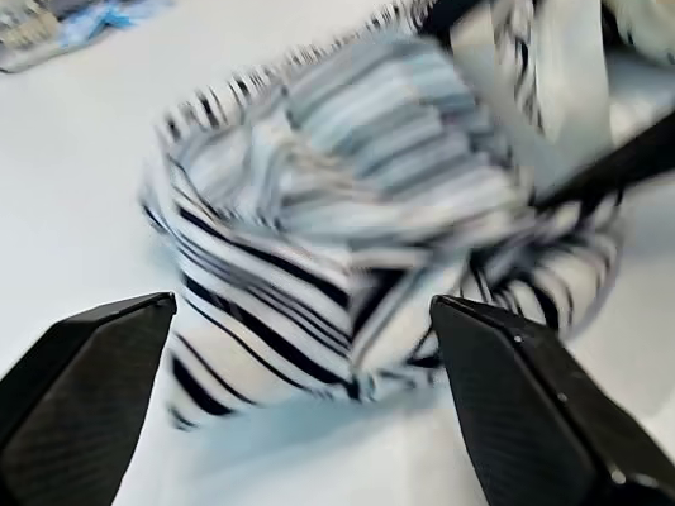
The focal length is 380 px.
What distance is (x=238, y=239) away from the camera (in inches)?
5.32

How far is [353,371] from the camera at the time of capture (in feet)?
0.357

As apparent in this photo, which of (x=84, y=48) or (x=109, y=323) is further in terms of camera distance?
(x=84, y=48)

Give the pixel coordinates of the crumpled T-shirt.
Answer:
(388, 178)

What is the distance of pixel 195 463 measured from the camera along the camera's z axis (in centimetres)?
10.4

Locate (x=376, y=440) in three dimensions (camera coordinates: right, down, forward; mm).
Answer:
(11, 52, 103)

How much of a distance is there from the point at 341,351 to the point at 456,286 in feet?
0.133

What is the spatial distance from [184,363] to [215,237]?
0.158 ft

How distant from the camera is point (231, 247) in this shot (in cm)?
13.4

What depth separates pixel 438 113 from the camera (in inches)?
5.53

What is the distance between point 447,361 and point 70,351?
0.254 ft

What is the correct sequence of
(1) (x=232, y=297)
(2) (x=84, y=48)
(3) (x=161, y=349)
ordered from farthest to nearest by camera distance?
(2) (x=84, y=48), (1) (x=232, y=297), (3) (x=161, y=349)

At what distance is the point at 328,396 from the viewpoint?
11.0 centimetres

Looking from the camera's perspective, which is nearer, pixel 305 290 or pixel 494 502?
pixel 494 502

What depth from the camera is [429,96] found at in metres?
0.142

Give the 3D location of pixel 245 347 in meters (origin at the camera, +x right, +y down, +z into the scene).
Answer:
(-0.028, 0.029, 0.113)

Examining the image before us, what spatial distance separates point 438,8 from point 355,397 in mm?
135

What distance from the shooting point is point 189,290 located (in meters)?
0.135
